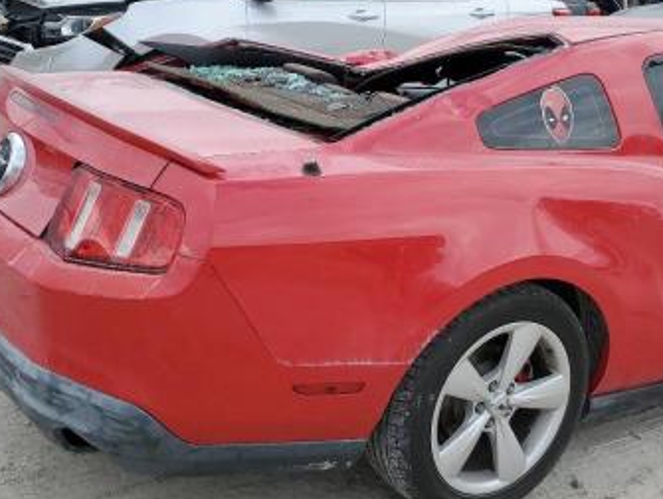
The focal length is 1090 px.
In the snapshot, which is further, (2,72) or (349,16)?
(349,16)

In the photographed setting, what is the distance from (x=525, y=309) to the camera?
314 cm

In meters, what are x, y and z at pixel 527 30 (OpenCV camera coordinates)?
(0.69, -0.78, 3.84)

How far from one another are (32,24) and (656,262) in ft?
18.9

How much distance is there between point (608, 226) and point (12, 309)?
1.74 meters

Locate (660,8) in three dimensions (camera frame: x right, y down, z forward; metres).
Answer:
(3.38, -2.48, 11.00)

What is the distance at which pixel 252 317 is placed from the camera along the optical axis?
2766 mm

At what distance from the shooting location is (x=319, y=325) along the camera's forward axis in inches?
112

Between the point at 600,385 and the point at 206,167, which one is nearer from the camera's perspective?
the point at 206,167

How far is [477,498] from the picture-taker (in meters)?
3.24

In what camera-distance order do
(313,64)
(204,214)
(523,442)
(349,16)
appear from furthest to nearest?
(349,16)
(313,64)
(523,442)
(204,214)

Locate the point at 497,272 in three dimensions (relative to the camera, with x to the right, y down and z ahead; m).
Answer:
(0.47, 0.06, 3.05)

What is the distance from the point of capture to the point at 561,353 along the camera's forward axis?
329 cm

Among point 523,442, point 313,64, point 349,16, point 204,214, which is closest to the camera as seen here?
point 204,214

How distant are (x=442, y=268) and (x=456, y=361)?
285 mm

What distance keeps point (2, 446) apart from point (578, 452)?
194 centimetres

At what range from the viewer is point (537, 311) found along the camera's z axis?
317 cm

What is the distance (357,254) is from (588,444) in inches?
58.8

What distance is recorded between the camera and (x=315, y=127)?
3216 mm

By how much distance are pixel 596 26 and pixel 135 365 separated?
206cm

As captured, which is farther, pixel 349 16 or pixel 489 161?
pixel 349 16

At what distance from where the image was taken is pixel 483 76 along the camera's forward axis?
3.40 metres

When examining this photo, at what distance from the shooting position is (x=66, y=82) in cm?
356
